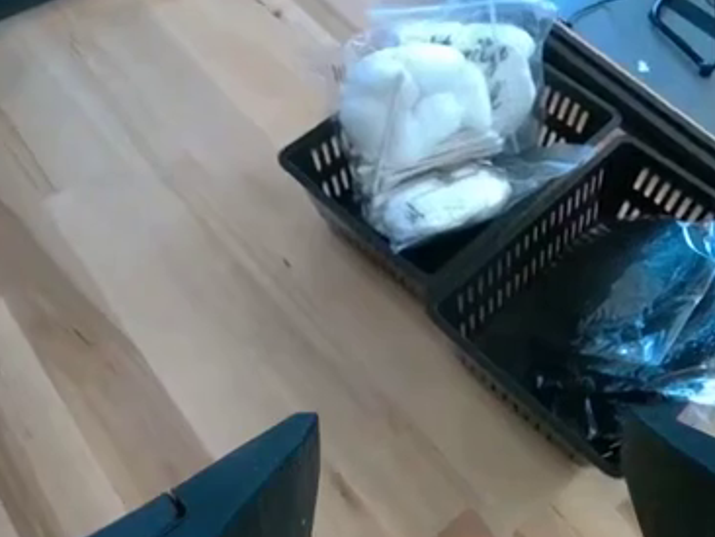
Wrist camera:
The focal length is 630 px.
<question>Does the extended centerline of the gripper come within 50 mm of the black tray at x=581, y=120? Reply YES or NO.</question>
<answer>NO.</answer>
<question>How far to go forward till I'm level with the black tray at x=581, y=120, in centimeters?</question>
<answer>28.6</answer>
